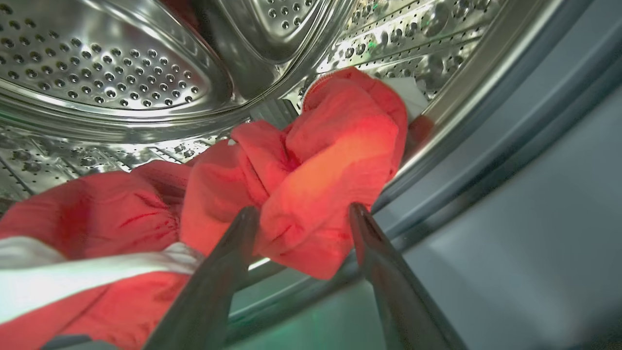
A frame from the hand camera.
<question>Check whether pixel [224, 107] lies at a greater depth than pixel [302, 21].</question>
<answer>yes</answer>
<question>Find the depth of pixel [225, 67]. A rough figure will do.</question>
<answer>0.30 m</answer>
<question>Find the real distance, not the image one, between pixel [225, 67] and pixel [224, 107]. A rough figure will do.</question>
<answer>0.05 m</answer>
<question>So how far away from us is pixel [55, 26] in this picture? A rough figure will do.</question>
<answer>0.20 m</answer>
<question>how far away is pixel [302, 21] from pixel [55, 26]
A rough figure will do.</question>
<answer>0.24 m</answer>
